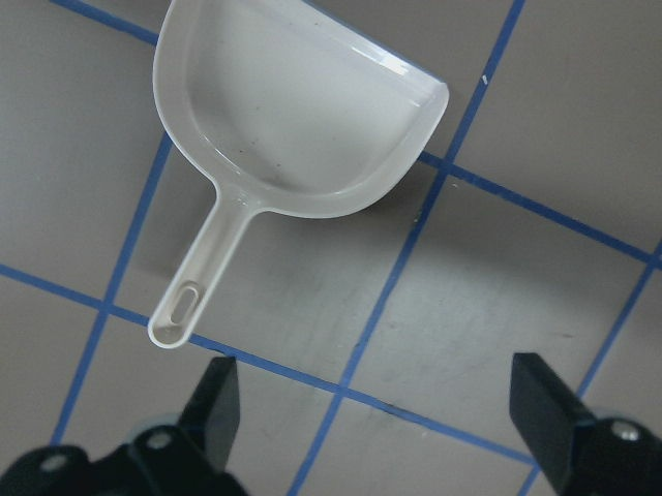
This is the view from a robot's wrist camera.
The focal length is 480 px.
Query: Measure the width of the dustpan handle from the image. Use a full sentence.
Result: The width of the dustpan handle is 0.029 meters.
Query: The length of the dustpan handle is what? Use a full sentence.
Result: In the real world, the longest dimension of the dustpan handle is about 0.128 meters.
Query: From the camera, how far is the dustpan handle? Use a full sentence.
Result: From the viewpoint of this photo, the dustpan handle is 0.382 meters away.
